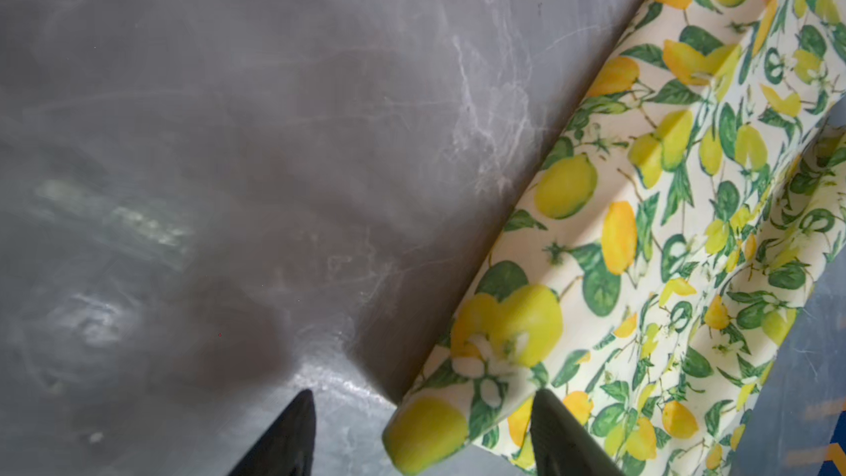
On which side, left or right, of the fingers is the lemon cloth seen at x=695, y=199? Right!
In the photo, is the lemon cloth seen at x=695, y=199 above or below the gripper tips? The lemon cloth seen at x=695, y=199 appears above the gripper tips in the photo.
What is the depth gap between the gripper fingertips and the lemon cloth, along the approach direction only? Still 70 mm.
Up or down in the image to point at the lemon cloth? Camera frame says up.
